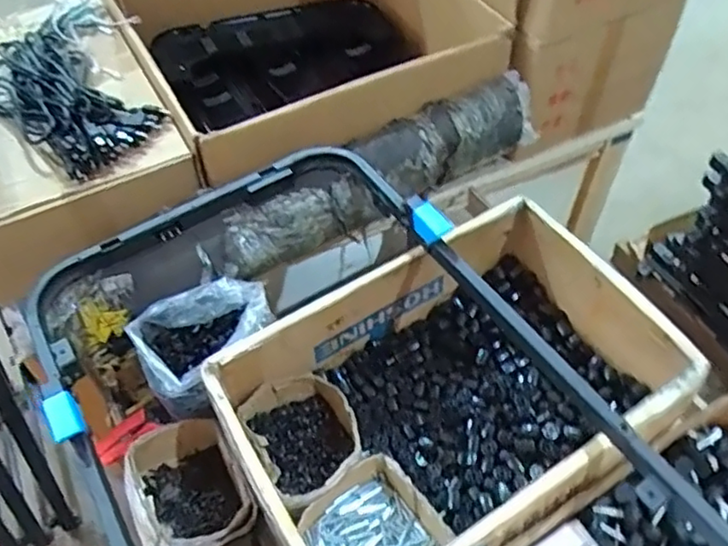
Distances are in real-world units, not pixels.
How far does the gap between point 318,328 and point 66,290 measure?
0.33m

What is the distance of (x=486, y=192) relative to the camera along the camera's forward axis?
1.29 meters

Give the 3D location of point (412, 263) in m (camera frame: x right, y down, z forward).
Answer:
(0.065, -0.013, 0.855)

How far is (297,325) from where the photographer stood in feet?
2.65

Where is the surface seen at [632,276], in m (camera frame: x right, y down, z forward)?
(0.772, 0.011, 1.822)

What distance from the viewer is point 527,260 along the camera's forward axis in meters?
0.96

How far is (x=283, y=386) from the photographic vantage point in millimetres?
857

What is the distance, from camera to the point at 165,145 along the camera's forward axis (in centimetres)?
92.3

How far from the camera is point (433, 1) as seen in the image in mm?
1281

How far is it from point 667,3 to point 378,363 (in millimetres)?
802

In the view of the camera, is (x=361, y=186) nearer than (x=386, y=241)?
Yes

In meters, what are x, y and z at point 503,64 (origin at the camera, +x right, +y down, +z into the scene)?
(0.240, -0.357, 1.087)

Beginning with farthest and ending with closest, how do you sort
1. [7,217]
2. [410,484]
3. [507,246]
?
[507,246], [7,217], [410,484]

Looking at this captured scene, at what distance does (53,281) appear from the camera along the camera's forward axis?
0.84 meters

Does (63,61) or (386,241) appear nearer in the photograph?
(63,61)

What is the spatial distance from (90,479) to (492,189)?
922mm

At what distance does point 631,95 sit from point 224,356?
3.117 ft

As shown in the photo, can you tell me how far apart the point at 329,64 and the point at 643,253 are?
1.07 meters

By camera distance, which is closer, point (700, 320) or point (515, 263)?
point (515, 263)

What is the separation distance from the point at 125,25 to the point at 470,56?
57.9cm

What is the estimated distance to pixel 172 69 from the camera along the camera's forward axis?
114.4cm

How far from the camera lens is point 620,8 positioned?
1052mm

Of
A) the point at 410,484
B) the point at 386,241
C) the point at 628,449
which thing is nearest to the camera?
the point at 628,449
